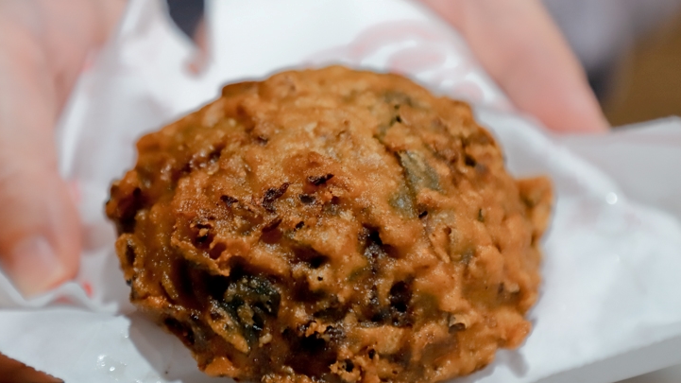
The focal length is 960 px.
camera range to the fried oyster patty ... 20 centimetres.
